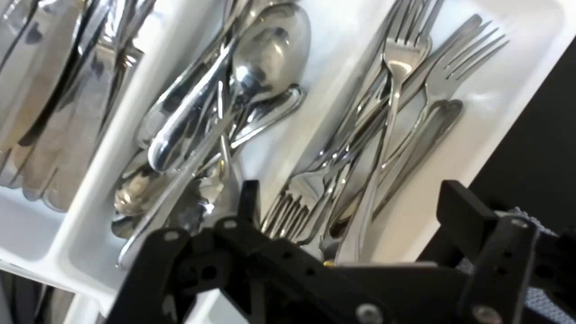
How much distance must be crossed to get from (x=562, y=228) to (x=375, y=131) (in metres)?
0.178

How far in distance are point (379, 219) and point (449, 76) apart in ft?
0.350

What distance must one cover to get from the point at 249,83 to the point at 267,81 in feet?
0.038

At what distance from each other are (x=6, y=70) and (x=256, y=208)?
0.584 feet

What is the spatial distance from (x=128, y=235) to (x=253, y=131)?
0.105 meters

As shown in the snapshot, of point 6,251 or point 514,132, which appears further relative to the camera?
point 514,132

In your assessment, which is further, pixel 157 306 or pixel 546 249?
pixel 546 249

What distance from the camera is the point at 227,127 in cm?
21.3

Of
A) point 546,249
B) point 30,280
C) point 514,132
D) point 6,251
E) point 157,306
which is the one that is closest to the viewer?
point 157,306

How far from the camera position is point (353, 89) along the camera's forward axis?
0.689 feet

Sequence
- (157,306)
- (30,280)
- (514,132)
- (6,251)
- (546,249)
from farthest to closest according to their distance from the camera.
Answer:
(514,132), (30,280), (6,251), (546,249), (157,306)

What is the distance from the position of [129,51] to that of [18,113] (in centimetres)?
7.7

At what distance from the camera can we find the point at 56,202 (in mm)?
215

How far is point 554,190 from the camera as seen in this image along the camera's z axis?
253mm

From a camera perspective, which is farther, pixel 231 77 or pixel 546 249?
pixel 231 77

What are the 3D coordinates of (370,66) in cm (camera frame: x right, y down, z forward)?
(5.1, -6.1, 20.8)

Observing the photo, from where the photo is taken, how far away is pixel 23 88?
19.6 cm

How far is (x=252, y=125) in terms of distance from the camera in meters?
0.217

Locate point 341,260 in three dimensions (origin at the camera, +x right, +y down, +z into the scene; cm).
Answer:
(3.6, 6.8, 22.9)

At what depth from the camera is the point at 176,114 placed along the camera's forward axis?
8.08 inches

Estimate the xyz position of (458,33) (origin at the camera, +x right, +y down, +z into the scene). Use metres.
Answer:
(0.109, -0.084, 0.214)

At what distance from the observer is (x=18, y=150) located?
0.680 feet

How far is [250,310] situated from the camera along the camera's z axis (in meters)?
0.103
